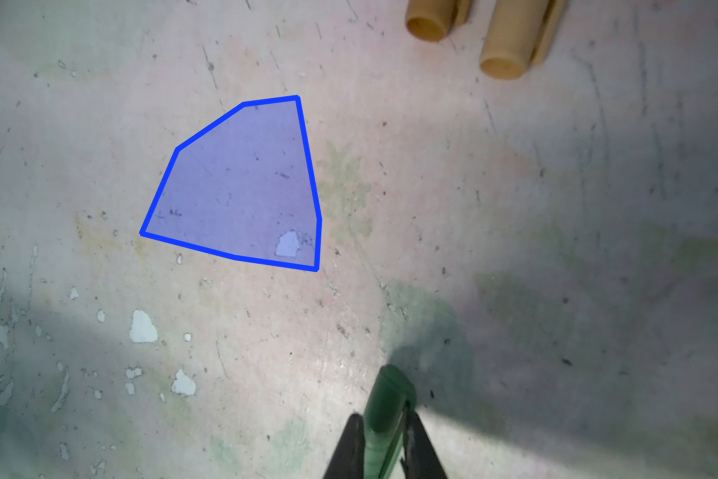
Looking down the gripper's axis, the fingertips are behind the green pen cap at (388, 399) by 0.4 inches.
